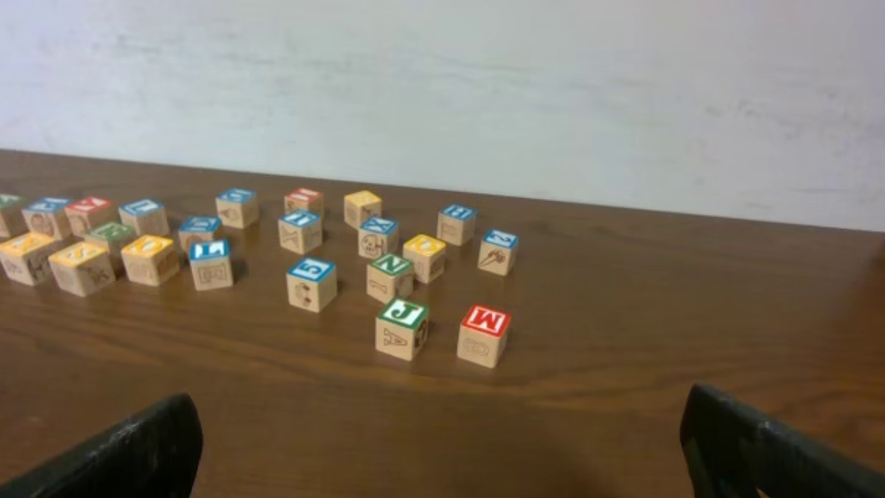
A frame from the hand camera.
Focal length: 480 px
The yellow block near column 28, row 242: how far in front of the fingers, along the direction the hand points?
28.6 cm.
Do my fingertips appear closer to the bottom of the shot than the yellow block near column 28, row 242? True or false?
True.
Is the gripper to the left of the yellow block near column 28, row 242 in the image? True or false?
False.
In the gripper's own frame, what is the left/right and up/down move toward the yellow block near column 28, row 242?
Left 33.5 cm, then down 7.6 cm.
